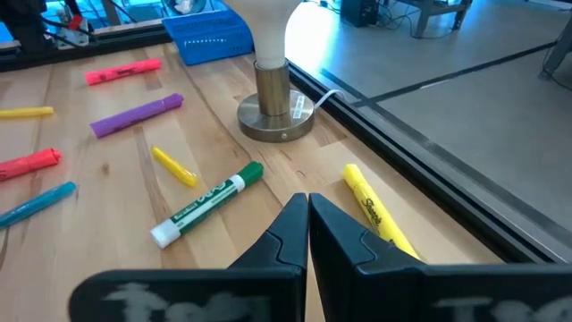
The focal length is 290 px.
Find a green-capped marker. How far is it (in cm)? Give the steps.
Pixel: (175, 226)
Edges: (154, 240), (263, 166)
Apparent size = sqrt((263 - 154)**2 + (240 - 166)**2) = 132 px
Actual size ~ 12.0 cm
Depth = focal length * actual size / apparent size = 290 * 12.0 / 132 = 26.4 cm
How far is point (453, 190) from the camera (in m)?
0.268
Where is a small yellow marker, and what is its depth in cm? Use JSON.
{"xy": [27, 112], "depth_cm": 40.0}
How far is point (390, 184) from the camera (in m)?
0.295
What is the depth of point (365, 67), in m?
2.504
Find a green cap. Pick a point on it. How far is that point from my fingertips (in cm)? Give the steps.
Where the fingertips would meet: at (312, 208), depth ~ 10.9 cm
Green cap: at (251, 173), depth ~ 29.1 cm
Forward = object depth - fingertip depth = 29.1 - 10.9 = 18.2 cm
Right of the fingertips ~ -4.3 cm
Down from the fingertips ~ -0.3 cm
Distance = sqrt(forward**2 + right**2 + down**2) = sqrt(18.2**2 + (-4.3)**2 + (-0.3)**2) = 18.7 cm
